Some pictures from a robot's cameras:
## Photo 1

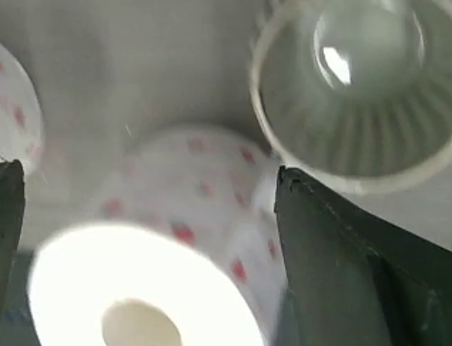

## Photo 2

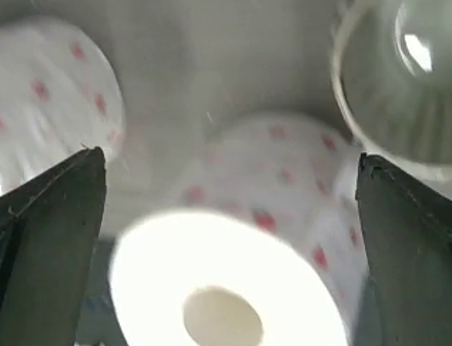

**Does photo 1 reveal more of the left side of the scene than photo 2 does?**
no

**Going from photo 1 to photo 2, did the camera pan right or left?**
left

